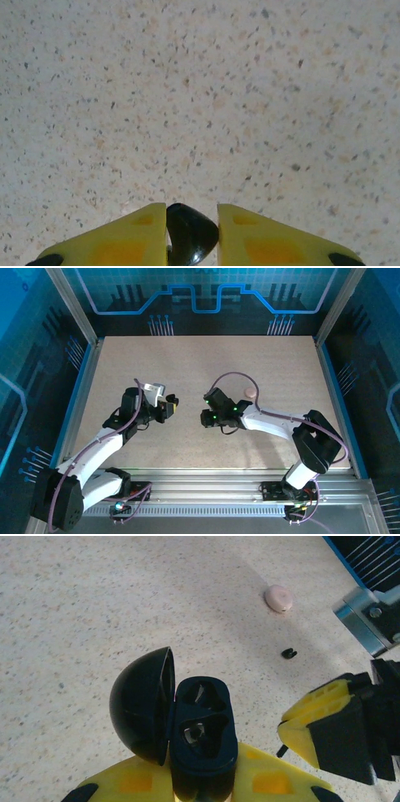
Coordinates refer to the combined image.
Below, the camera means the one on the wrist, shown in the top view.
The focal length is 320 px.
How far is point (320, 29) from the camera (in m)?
0.145
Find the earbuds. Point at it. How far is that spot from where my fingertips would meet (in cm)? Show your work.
Where the fingertips would meet: pixel (193, 220), depth ≈ 9.3 cm
Earbuds: pixel (189, 236), depth ≈ 8.3 cm
Ahead = object depth - fingertip depth = 8.3 - 9.3 = -1.0 cm
Right of the fingertips ≈ -0.1 cm
Down from the fingertips ≈ 0.1 cm
Straight-line distance = √(ahead² + right² + down²) = √((-1.0)² + (-0.1)² + 0.1²) = 1.0 cm
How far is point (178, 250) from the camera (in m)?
0.084
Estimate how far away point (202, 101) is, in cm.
16.5
